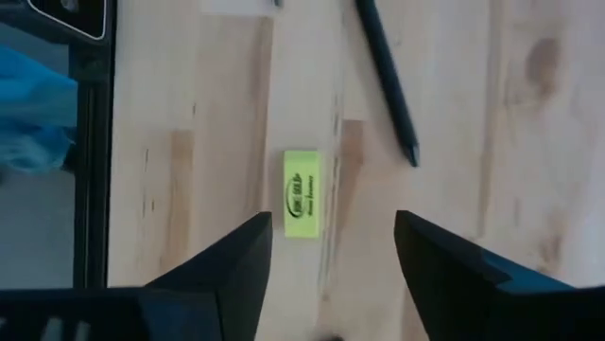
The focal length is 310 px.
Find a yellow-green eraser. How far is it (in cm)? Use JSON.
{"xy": [302, 205], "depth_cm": 17.8}
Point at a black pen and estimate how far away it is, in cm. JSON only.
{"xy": [387, 80], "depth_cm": 17.1}
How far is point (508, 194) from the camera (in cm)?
17.4
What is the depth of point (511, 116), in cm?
17.2
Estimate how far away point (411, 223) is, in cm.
9.4
